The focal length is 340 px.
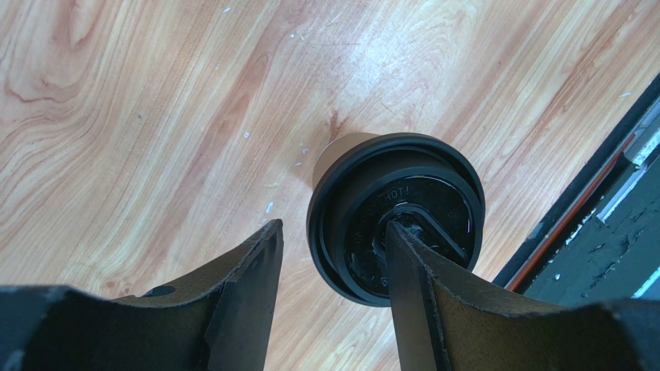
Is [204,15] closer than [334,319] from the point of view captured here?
Yes

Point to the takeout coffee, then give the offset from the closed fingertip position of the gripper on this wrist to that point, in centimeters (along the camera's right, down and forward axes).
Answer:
(403, 194), offset (2.9, -1.7, -1.1)

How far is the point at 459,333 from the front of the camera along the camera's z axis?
0.203 feet

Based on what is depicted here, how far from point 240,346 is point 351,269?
67mm

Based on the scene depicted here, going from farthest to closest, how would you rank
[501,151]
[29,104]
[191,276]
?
[501,151] > [29,104] > [191,276]

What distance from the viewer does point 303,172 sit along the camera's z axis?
0.24 meters

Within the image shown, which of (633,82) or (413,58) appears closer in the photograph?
(413,58)

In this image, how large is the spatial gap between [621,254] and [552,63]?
20.6 cm

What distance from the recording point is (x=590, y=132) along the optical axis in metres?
0.27

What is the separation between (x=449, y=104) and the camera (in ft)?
0.80

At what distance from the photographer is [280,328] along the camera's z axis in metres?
0.28

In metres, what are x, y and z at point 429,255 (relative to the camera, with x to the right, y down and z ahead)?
(0.029, 0.020, 0.102)

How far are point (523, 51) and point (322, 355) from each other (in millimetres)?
293

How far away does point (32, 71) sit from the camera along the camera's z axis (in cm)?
18.8

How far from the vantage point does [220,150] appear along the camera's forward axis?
0.729ft

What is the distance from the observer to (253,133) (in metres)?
0.22

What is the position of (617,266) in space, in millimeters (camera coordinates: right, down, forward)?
(276, 76, 323)

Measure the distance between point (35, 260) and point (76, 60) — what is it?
0.447 feet

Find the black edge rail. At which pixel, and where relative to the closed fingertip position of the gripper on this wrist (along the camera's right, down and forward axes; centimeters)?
(574, 224), offset (22.1, 1.4, 15.5)
